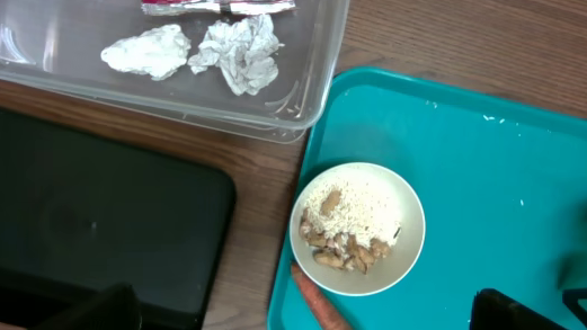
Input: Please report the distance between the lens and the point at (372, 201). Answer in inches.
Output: 13.5 in
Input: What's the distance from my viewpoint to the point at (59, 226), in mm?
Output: 360 mm
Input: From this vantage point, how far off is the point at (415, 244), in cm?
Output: 32.6 cm
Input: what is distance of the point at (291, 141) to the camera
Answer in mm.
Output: 357 mm
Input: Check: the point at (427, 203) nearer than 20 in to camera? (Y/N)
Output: Y
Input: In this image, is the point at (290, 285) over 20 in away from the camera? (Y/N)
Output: N
